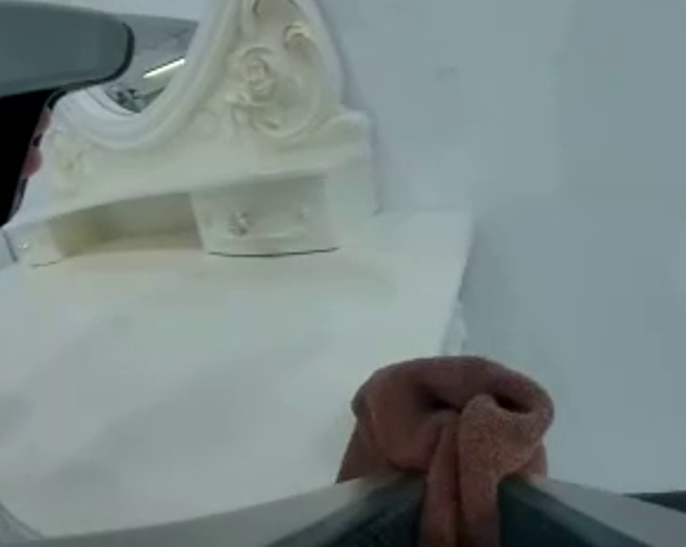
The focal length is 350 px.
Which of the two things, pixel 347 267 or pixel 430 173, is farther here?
pixel 430 173

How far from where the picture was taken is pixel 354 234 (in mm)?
386

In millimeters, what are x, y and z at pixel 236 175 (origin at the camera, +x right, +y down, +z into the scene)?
(-102, -92, 347)

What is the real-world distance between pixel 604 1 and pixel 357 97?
302 millimetres

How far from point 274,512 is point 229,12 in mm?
501

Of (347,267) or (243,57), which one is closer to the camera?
(347,267)

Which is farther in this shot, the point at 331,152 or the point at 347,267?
the point at 331,152

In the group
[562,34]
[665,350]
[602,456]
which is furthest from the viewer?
[602,456]

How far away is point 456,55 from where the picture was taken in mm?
352

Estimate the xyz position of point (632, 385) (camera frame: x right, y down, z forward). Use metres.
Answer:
(0.430, 0.173, 0.404)

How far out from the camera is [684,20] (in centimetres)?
22.4

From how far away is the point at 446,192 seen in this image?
0.42 meters

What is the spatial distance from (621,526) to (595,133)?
1.346 feet

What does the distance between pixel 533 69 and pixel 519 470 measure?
0.40 m

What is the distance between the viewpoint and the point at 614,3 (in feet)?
0.84

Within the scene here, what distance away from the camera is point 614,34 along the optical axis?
26.9cm

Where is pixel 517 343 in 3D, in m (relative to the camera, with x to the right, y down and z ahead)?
(0.244, 0.100, 0.457)

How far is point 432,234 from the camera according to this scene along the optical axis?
36.8 cm

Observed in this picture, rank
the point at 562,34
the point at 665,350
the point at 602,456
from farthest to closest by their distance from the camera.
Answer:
the point at 602,456 > the point at 665,350 > the point at 562,34

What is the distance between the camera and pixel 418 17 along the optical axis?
0.35m

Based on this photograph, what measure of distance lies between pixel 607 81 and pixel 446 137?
195mm

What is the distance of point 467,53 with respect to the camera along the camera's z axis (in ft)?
1.13

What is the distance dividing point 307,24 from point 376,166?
18.2 centimetres
